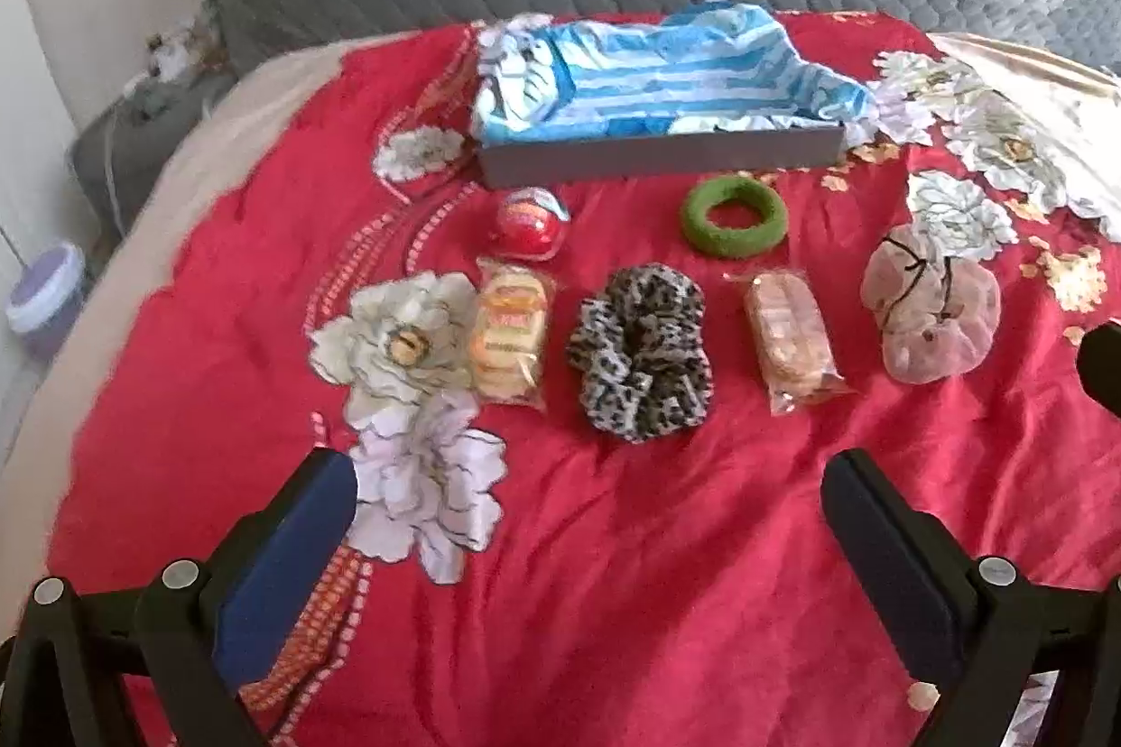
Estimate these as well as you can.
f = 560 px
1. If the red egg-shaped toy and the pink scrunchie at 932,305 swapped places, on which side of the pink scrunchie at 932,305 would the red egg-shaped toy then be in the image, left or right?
right
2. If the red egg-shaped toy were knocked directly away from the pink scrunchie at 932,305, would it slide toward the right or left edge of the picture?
left
